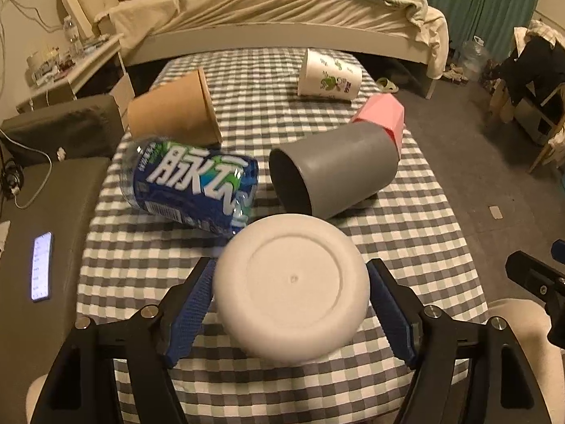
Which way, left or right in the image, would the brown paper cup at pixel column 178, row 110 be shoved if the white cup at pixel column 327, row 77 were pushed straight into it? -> left
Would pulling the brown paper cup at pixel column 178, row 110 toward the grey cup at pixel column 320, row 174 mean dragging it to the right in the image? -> yes
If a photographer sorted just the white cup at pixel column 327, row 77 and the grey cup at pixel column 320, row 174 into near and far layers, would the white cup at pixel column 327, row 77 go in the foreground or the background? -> the background
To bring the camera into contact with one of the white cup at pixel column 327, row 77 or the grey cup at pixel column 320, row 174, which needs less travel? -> the grey cup
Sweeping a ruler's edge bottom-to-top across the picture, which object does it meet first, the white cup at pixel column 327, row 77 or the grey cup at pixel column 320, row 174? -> the grey cup
